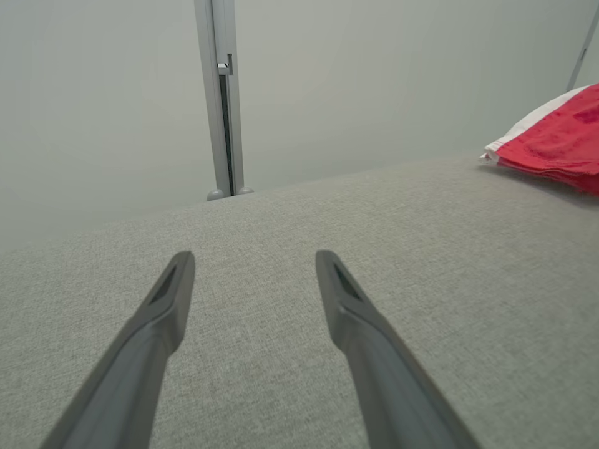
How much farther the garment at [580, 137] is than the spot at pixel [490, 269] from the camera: 13.3 centimetres.
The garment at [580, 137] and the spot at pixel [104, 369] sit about 48.7 centimetres from each other.
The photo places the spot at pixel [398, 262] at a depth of 24.0 centimetres.
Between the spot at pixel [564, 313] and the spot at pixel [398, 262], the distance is 10.2 centimetres.
